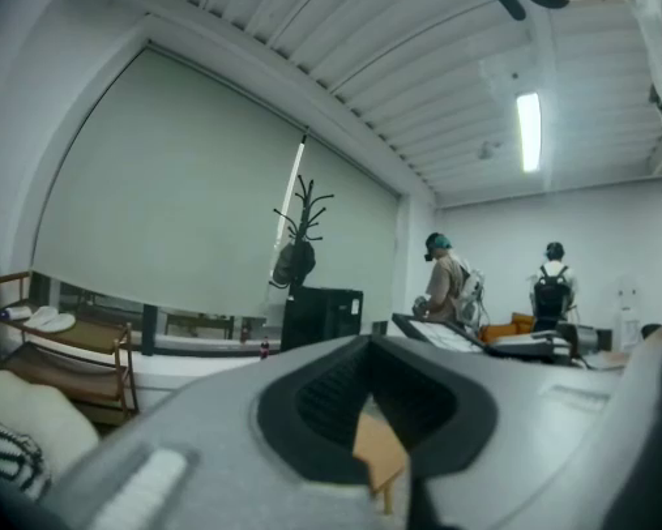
(1) What is the depth value of point <341, 256>? Report lengths in meters. Reply in plain English.
Solution: That's 2.22 m.
(2) Need depth of point <208, 280> from the camera. Report lengths in meters. Reply in plain English.
Solution: Roughly 1.41 m from the viewpoint.
(3) Could you estimate how far point <252, 328> is from the camera? Report lengths in meters. Reply in plain English.
Solution: 1.70 m from the camera.
